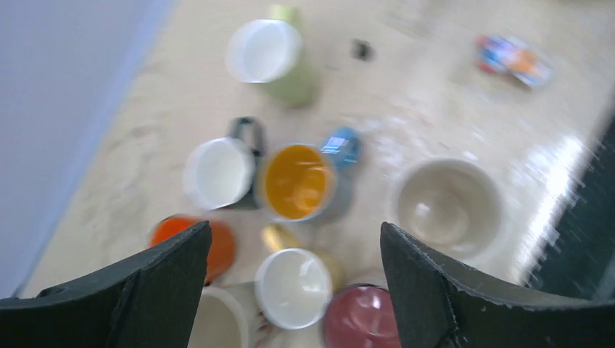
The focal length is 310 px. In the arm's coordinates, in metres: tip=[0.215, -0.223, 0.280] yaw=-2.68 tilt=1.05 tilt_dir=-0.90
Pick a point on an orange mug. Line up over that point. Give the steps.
Orange mug: pixel (220, 257)
Going straight down, the gripper lands at: (374, 229)
Gap right in the picture ≈ -0.207 m
Gap up in the picture ≈ -0.040 m
Picture right, in the arm's axes = (cos(yaw), sin(yaw)) = (cos(-2.68), sin(-2.68)) = (-0.895, -0.445)
Picture up, in the arm's axes = (-sin(yaw), cos(yaw)) = (0.445, -0.895)
Move = gap right × picture right + gap up × picture up = -0.207 × (-0.895, -0.445) + (-0.040) × (0.445, -0.895) = (0.167, 0.128) m
Target = tip + move = (0.215, -0.223) + (0.167, 0.128) = (0.382, -0.095) m
Distance to move = √(0.167² + 0.128²) = 0.210 m
Lined up before moving (within 0.02 m)? 0.210 ≥ 0.02, so no
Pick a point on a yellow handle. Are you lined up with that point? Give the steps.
Yellow handle: pixel (278, 238)
Going straight down, the gripper lands at: (374, 229)
Gap right in the picture ≈ -0.094 m
Gap up in the picture ≈ -0.011 m
Picture right, in the arm's axes = (cos(yaw), sin(yaw)) = (cos(-2.68), sin(-2.68)) = (-0.895, -0.445)
Picture up, in the arm's axes = (-sin(yaw), cos(yaw)) = (0.445, -0.895)
Move = gap right × picture right + gap up × picture up = -0.094 × (-0.895, -0.445) + (-0.011) × (0.445, -0.895) = (0.079, 0.052) m
Target = tip + move = (0.215, -0.223) + (0.079, 0.052) = (0.294, -0.171) m
Distance to move = √(0.079² + 0.052²) = 0.095 m
Lined up (within 0.02 m)? 0.095 ≥ 0.02, so no
